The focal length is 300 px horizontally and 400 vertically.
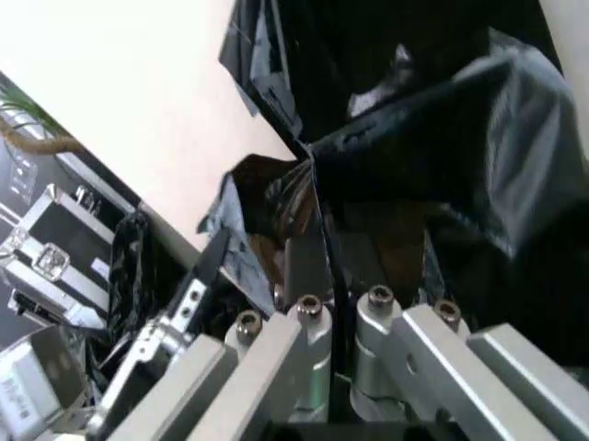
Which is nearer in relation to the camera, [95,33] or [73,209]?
[95,33]

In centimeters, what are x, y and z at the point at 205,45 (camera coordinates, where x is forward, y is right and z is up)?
(46.9, -13.5, 20.8)

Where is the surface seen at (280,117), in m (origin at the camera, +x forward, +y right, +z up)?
(0.396, -0.015, 0.104)

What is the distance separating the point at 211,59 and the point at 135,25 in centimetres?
13.0

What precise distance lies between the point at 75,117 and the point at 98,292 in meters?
0.55

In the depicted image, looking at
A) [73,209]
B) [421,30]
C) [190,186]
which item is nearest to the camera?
[421,30]

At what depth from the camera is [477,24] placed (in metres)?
0.31

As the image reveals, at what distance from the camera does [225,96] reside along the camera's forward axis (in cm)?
51.2

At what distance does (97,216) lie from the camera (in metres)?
1.38

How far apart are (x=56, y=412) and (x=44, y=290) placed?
986 millimetres

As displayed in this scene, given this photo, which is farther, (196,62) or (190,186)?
(190,186)

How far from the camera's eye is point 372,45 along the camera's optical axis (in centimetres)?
35.8

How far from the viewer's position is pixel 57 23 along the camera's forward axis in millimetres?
515

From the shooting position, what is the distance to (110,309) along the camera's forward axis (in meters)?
0.99

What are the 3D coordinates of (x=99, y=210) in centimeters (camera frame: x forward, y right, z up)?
(137.3, -88.2, 3.9)

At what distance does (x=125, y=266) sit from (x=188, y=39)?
794mm

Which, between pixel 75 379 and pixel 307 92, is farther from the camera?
pixel 307 92

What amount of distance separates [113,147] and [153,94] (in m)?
0.19

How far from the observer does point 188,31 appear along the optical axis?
1.523ft

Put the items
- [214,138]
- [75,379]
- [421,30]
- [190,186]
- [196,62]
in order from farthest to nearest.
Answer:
[190,186]
[214,138]
[196,62]
[421,30]
[75,379]

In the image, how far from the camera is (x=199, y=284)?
22.5 cm

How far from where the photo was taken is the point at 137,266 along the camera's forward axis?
0.97 m

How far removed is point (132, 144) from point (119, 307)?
538 mm
